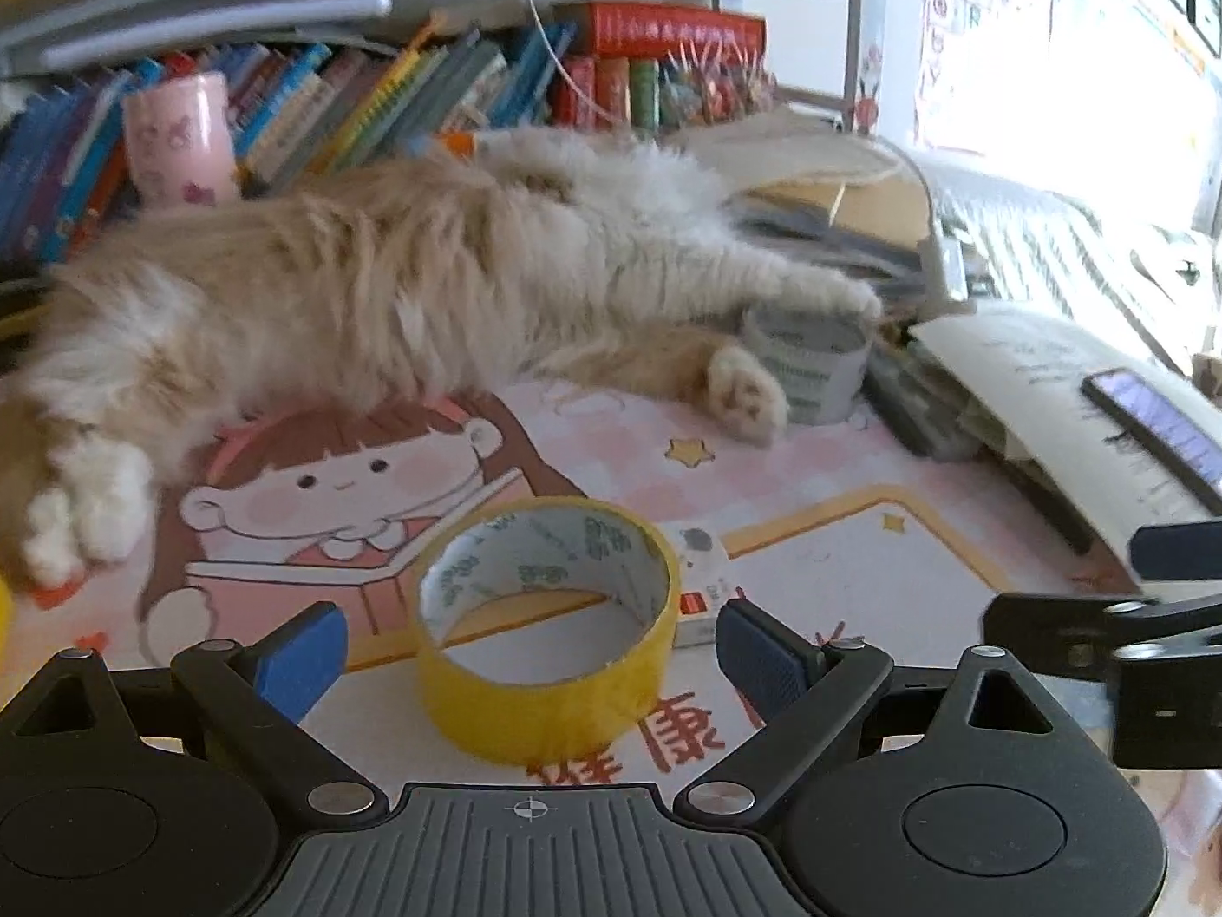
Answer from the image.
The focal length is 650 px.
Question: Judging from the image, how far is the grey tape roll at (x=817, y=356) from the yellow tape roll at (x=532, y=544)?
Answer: 7.7 in

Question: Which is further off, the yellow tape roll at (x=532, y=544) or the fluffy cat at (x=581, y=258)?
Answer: The fluffy cat

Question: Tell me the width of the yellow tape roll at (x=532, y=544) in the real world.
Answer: 3.0 in

